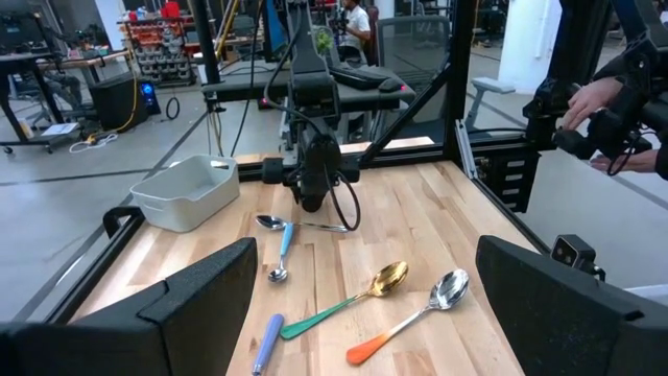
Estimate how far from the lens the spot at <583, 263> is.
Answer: 45.7cm
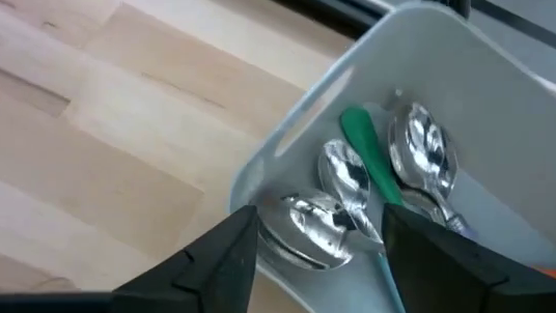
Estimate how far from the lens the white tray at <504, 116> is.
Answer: 17.5cm
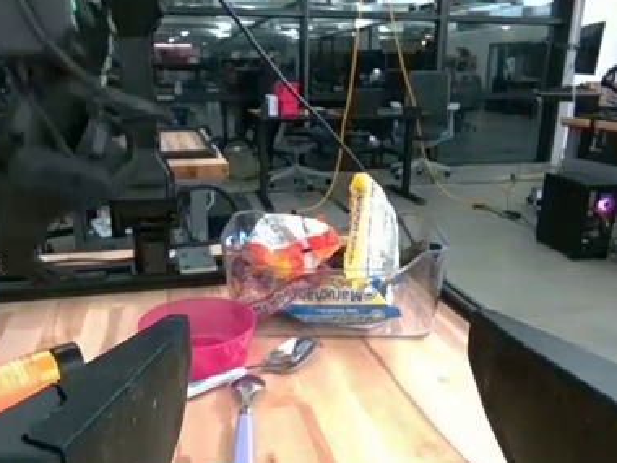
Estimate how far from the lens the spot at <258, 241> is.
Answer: 60.6cm
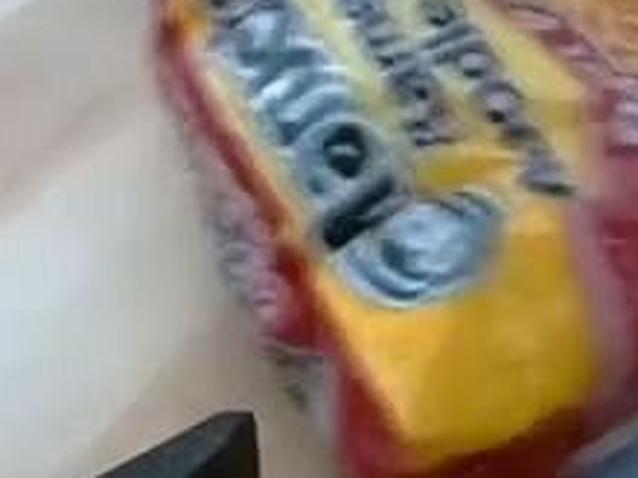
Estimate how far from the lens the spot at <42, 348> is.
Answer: 16.2cm
